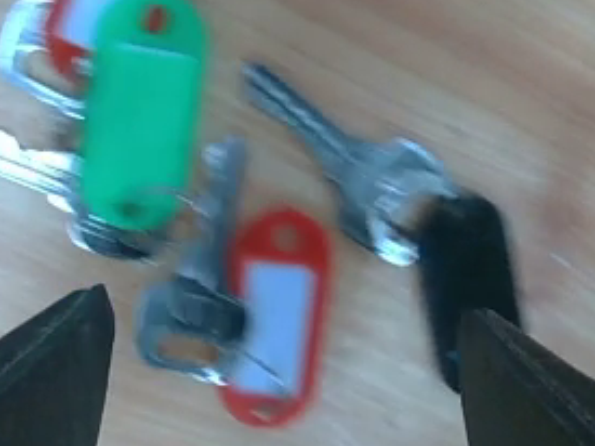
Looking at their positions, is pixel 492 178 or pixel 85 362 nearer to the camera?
pixel 85 362

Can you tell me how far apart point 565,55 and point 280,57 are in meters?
0.063

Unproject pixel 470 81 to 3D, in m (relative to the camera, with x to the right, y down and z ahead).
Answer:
(0.037, -0.031, 0.184)

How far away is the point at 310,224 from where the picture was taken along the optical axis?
184mm

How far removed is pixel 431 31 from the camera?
18.0 centimetres

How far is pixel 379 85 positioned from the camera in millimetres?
181

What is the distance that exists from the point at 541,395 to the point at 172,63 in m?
0.101

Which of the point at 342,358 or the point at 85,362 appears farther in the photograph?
the point at 342,358

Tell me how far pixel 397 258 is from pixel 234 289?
3.6 centimetres

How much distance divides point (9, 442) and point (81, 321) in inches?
1.31

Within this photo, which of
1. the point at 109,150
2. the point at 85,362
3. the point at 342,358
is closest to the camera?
the point at 85,362

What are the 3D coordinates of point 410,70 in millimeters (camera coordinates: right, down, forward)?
(24, -33, 182)

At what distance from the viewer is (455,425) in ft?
0.655

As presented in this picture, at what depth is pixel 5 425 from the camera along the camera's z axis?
0.096 meters

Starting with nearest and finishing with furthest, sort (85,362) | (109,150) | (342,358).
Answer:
1. (85,362)
2. (109,150)
3. (342,358)

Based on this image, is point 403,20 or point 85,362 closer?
point 85,362

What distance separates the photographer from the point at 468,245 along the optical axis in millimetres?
185

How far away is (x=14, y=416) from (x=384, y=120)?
0.357ft

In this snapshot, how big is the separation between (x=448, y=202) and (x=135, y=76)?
71mm

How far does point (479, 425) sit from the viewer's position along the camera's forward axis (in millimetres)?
134

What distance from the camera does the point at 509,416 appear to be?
0.116 meters

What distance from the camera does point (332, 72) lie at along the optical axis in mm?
180

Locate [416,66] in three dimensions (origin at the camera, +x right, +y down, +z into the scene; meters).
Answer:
(0.025, -0.034, 0.181)
